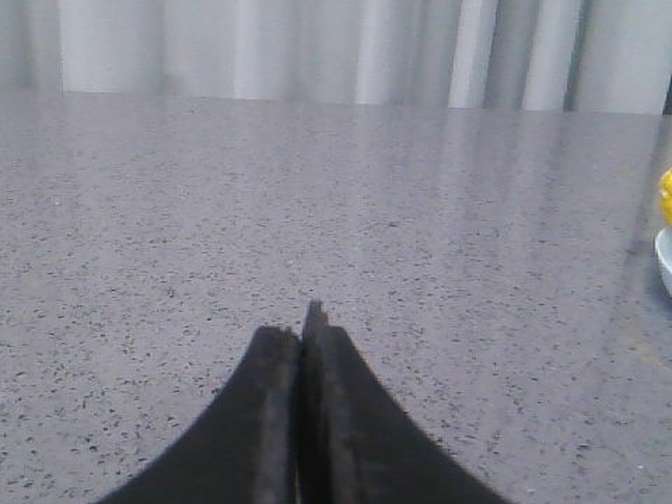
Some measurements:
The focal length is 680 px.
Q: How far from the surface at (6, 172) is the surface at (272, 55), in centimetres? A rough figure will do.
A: 34
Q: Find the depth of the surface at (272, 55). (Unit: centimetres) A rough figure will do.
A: 73
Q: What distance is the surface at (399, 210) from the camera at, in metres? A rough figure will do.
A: 0.46
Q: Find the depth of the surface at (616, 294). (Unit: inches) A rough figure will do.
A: 15
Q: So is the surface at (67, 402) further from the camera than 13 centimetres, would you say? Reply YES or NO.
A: YES
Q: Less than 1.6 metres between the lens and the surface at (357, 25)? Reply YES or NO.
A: YES
